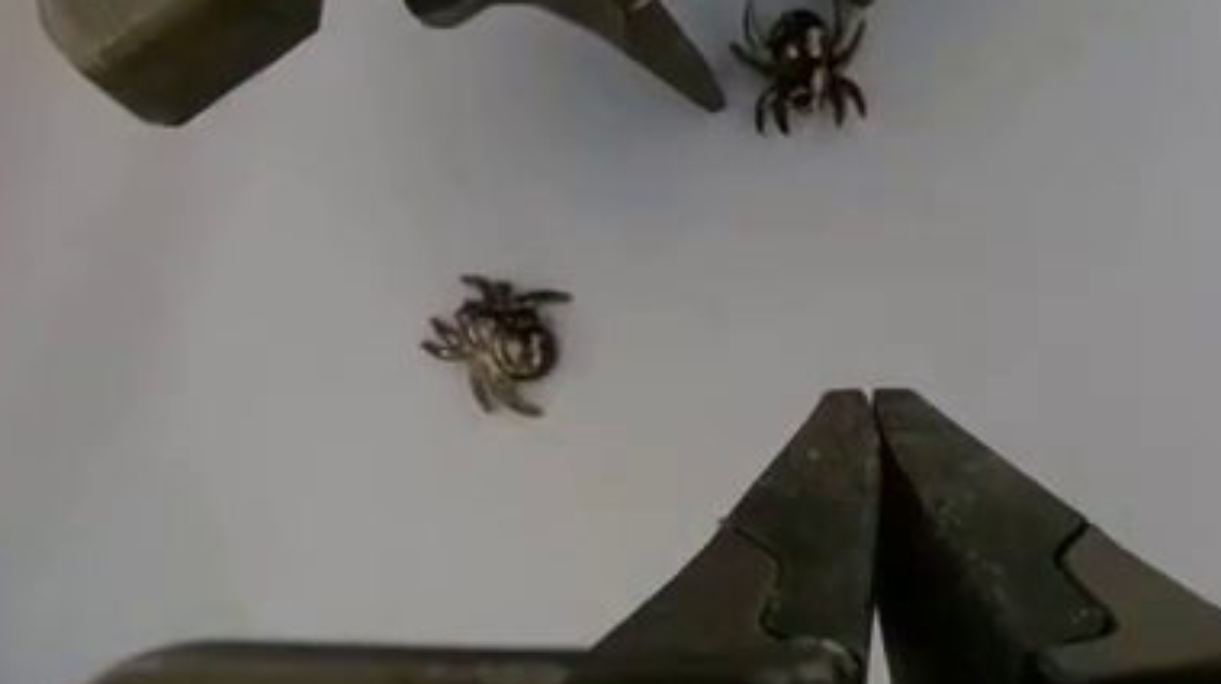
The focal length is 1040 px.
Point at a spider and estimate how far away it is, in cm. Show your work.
Position in the image: (804, 59)
Edges: (796, 9), (800, 118)
Apparent size = √((800 - 796)² + (118 - 9)²) = 109 px
Actual size ≈ 2.4 cm
Depth = focal length · actual size / apparent size = 1040 · 2.4 / 109 = 22.9 cm
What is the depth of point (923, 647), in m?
0.08
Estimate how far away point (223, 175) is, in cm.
22.8
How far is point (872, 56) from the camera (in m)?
0.22
